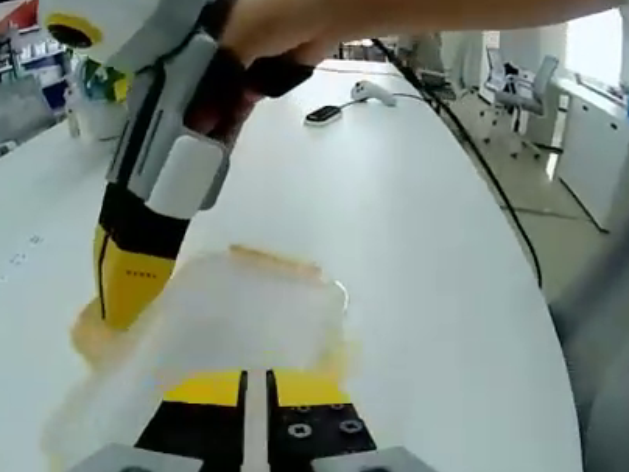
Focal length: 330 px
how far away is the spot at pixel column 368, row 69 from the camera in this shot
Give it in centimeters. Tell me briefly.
I'd say 137.2 centimetres.

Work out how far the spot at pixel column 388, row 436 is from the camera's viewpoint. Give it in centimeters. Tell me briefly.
Maybe 18.0 centimetres.

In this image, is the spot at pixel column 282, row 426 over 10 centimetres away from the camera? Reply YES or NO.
NO.

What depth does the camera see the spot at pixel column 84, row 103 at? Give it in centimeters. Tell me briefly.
Roughly 56.4 centimetres.

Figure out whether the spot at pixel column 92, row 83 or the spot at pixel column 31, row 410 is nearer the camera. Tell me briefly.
the spot at pixel column 31, row 410

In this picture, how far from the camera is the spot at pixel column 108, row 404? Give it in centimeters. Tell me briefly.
About 17.8 centimetres.

